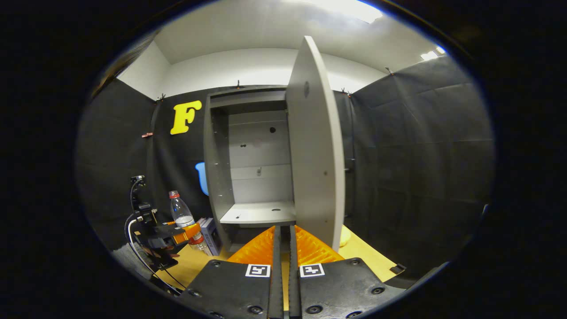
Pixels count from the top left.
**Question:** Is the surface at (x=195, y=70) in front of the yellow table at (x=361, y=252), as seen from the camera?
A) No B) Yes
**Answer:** A)

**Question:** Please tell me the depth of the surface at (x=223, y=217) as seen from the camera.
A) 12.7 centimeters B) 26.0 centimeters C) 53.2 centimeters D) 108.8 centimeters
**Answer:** C)

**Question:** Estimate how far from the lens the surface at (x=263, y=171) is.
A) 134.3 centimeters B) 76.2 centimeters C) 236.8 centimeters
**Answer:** B)

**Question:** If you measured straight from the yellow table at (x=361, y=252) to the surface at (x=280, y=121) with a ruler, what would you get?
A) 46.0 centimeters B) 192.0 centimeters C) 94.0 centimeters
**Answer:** C)

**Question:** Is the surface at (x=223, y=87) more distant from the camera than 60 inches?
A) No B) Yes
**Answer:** A)

